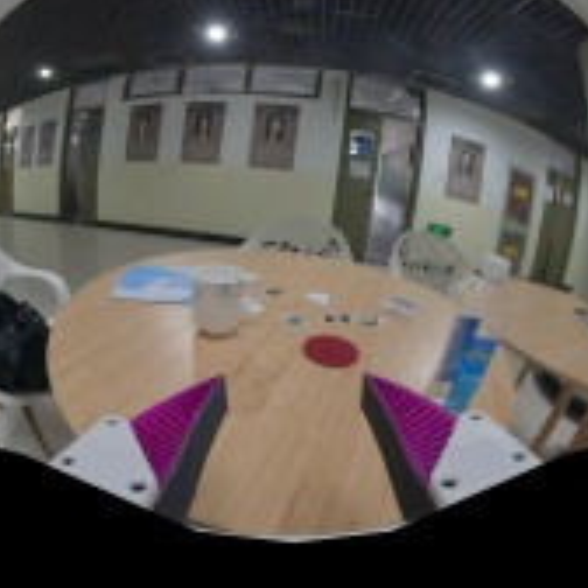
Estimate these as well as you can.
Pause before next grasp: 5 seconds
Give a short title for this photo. Gripper facing a cluttered wooden table
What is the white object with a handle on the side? It is a mug.
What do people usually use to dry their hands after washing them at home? A towel
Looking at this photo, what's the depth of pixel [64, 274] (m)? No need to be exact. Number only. 2.4
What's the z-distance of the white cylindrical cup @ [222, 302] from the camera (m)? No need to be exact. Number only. 0.5
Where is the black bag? The black bag is on the white chair at the left.
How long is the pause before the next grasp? The pause before the next grasp is 5 seconds.
